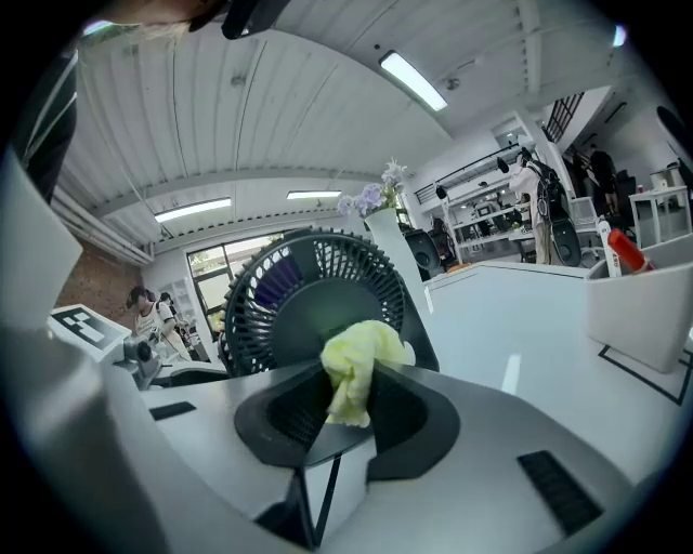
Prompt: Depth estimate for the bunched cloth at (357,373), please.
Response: Maybe 3.2 inches.

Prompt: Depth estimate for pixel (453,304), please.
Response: Maybe 12.3 inches.

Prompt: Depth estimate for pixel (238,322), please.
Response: Maybe 3.5 inches.

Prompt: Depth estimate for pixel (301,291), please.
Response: Maybe 4.1 inches.

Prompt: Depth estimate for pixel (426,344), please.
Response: Maybe 5.7 inches.

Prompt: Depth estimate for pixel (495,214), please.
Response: Maybe 79.6 inches.

